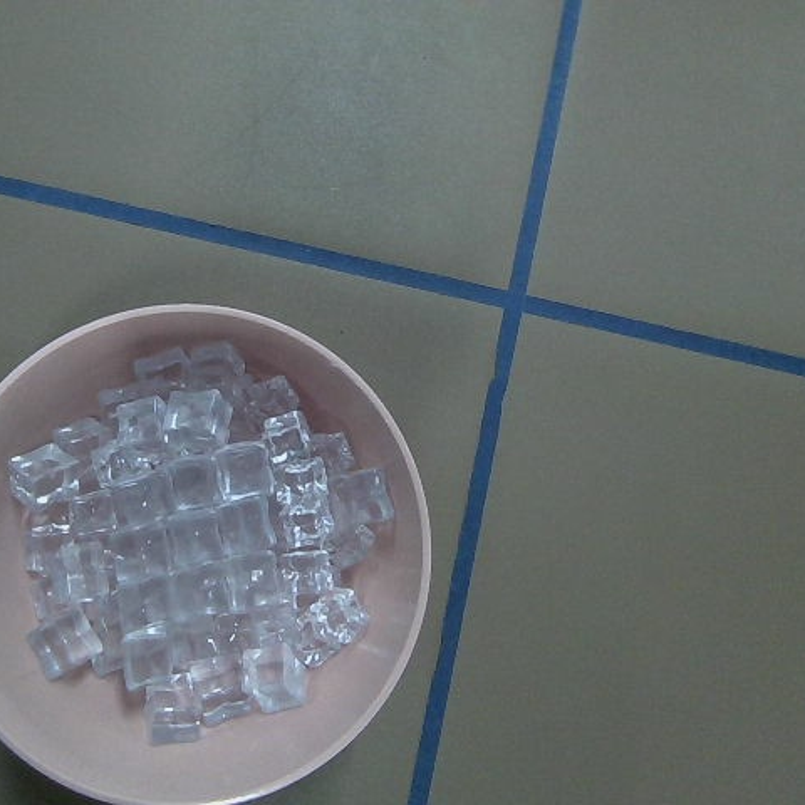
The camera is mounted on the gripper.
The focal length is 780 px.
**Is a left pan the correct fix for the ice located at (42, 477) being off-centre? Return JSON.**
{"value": "yes"}

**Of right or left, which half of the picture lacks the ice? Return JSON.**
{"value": "right"}

